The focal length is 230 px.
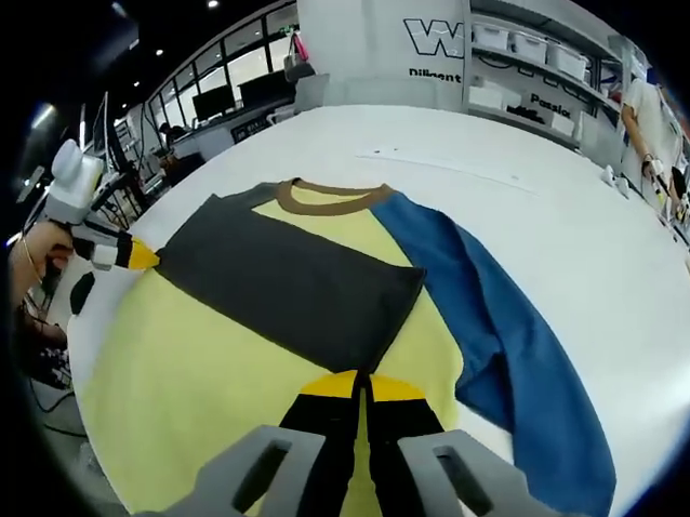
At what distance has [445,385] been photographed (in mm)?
102

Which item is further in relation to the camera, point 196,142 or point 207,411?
point 196,142

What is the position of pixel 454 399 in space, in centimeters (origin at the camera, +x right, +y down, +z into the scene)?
(5.9, 7.6, 9.6)

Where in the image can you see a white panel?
(380,42)

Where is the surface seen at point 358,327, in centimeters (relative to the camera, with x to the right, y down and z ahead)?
(0.8, 4.2, 13.5)

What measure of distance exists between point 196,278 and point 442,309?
213mm

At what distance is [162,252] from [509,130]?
930mm

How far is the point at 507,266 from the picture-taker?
157mm

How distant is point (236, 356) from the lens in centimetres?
13.2

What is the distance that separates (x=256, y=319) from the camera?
148 millimetres

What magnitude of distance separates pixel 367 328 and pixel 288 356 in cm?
5.2

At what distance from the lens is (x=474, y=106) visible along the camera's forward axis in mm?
1276

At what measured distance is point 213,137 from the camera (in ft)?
5.41

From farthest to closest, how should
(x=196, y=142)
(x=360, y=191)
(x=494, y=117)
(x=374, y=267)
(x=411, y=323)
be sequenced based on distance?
1. (x=196, y=142)
2. (x=494, y=117)
3. (x=360, y=191)
4. (x=374, y=267)
5. (x=411, y=323)

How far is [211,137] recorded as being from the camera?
1654 mm

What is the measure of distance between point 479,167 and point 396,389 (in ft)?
1.14

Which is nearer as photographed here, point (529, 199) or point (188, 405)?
point (188, 405)

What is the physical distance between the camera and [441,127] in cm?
47.3
